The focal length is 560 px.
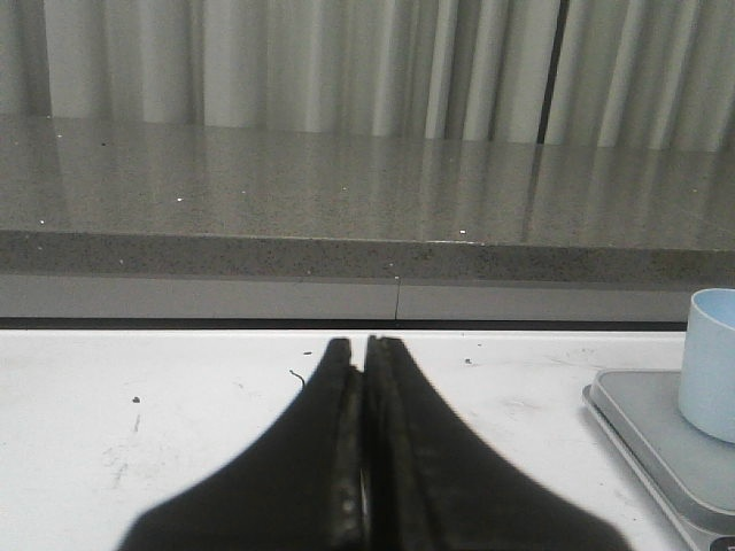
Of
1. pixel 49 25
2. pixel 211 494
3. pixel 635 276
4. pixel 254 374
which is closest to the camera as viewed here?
pixel 211 494

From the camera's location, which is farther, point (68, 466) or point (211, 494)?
point (68, 466)

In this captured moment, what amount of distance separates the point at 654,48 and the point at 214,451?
1.109 m

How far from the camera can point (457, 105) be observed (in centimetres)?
105.2

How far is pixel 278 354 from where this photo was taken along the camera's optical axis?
506mm

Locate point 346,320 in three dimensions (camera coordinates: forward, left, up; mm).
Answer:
(561, 22, -71)

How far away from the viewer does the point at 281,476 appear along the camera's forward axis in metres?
0.068

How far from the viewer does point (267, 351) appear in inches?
19.94

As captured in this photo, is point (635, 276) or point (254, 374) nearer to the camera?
point (254, 374)

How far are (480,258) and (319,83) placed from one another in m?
0.620

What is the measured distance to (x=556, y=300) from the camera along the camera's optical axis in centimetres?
57.6

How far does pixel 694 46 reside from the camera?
111.8 centimetres

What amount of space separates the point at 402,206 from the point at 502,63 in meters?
0.536

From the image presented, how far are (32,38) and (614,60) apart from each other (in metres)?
1.059

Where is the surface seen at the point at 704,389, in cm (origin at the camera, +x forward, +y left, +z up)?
(36.7, -21.8, -9.0)

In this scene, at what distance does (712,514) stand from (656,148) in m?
1.021

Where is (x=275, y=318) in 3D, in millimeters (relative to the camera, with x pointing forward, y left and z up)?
(552, 91, -67)

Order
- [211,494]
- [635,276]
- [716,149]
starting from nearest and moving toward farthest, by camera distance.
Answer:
[211,494]
[635,276]
[716,149]

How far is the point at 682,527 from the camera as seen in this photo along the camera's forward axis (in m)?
0.324

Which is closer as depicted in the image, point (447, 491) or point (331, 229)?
point (447, 491)

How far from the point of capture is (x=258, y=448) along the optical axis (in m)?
0.076

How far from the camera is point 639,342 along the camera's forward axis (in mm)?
574

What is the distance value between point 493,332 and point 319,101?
64.2cm
